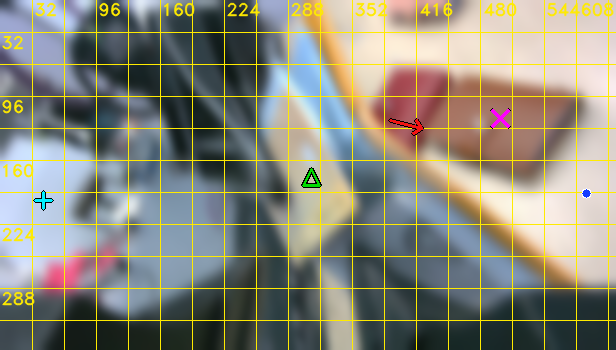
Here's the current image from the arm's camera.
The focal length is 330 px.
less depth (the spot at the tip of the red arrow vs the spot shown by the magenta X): spot shown by the magenta X
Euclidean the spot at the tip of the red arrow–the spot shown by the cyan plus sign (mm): 2990
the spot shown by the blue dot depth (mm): 233
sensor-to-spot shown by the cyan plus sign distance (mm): 2458
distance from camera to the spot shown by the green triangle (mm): 124
